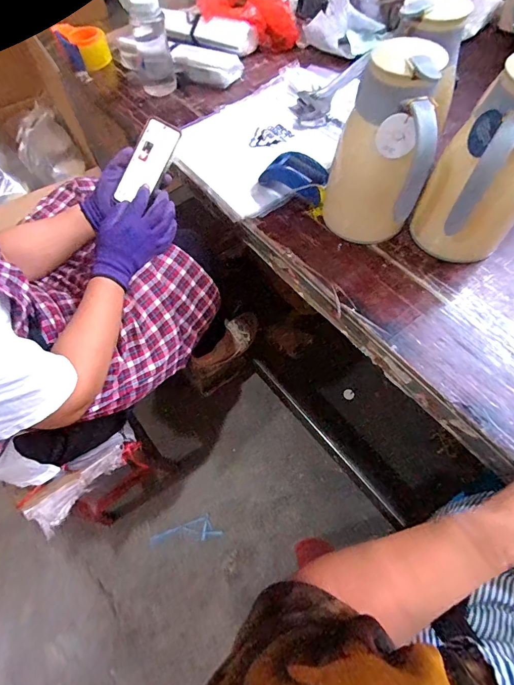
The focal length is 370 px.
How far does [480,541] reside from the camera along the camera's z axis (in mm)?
337

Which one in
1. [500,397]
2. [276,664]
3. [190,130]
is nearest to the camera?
[276,664]

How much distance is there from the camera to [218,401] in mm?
1228

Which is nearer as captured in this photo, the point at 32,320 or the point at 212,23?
the point at 32,320

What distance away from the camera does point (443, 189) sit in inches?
21.29

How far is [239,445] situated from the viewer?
3.814 ft

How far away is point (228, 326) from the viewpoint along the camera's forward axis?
1.081 meters

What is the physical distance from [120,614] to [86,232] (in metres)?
0.998

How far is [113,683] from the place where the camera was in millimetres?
949

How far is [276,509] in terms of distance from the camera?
3.599ft

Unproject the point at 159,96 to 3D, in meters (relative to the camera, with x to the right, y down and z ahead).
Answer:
(-0.237, -0.598, 0.869)

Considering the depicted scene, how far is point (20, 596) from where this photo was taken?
103.9 centimetres

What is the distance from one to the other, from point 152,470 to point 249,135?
0.936 meters

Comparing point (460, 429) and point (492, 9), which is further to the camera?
point (492, 9)

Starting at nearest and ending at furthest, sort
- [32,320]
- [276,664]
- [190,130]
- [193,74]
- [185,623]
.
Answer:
[276,664]
[32,320]
[190,130]
[193,74]
[185,623]

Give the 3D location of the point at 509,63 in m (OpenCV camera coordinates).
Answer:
(0.285, -0.316, 0.417)

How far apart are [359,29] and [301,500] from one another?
126.3 cm

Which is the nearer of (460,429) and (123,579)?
(460,429)

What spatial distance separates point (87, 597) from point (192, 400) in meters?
0.605

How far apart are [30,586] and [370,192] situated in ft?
4.313

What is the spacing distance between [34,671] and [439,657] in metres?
1.226

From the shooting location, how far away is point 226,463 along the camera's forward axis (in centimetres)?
113.7

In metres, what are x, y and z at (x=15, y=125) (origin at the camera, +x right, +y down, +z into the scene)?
(-0.752, -0.676, 1.101)
